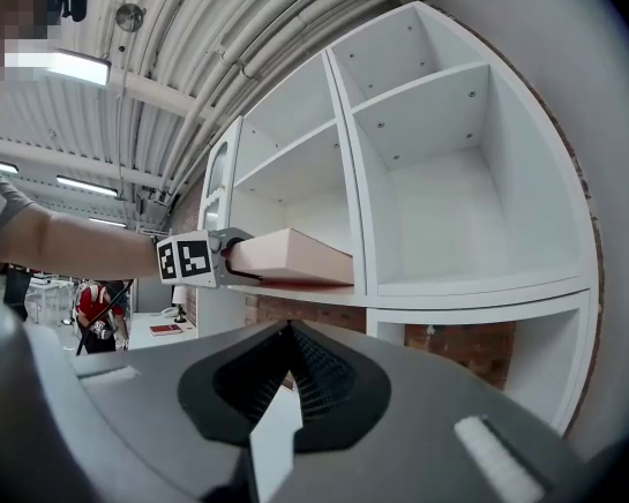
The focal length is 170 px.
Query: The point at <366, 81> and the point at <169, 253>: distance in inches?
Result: 27.3 in.
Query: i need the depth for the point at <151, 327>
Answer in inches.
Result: 43.4 in.
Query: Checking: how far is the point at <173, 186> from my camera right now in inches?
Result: 76.2 in.
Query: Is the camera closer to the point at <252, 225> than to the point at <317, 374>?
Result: No.
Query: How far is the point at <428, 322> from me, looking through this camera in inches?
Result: 7.3 in.
